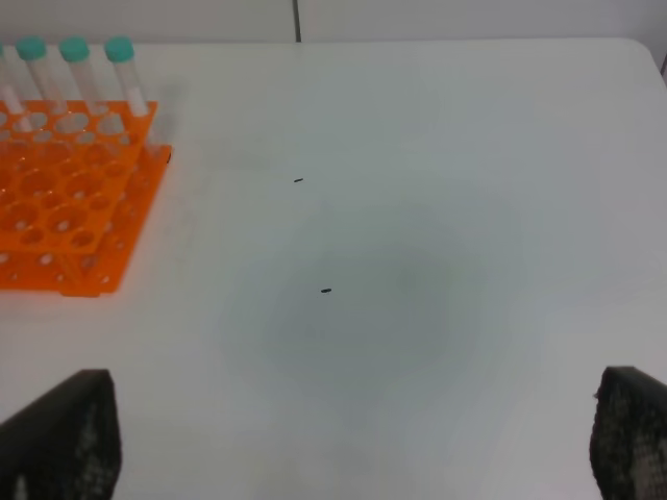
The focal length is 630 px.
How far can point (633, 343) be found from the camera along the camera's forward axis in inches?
17.18

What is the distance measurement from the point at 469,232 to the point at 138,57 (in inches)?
16.35

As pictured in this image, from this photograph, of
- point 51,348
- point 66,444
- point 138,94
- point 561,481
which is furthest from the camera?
point 138,94

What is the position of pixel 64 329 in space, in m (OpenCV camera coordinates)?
(-0.193, 0.056, 0.455)

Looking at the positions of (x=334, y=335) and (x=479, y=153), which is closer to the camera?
(x=334, y=335)

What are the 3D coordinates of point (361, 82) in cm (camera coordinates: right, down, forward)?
(2.6, -17.2, 65.1)

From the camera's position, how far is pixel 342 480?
0.377 meters

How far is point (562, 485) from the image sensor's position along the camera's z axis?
0.372 m

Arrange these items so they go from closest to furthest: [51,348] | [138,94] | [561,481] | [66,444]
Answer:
1. [66,444]
2. [561,481]
3. [51,348]
4. [138,94]

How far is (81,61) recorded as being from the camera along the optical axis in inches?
19.74

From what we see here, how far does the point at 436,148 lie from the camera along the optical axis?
579 mm

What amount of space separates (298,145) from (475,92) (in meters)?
0.190

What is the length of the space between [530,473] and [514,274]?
153 mm

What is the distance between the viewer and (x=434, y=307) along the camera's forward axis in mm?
460

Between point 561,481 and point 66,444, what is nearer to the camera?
point 66,444

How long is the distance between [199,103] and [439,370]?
368mm

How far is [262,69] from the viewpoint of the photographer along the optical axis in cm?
67.1

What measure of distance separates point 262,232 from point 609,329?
0.268 metres

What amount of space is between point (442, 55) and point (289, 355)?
401mm

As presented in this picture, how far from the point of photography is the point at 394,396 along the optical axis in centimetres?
41.3

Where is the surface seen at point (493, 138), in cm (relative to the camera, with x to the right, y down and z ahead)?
(14.5, -10.4, 58.7)

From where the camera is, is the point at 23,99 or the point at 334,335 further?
the point at 23,99

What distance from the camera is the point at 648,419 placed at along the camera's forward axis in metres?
0.101
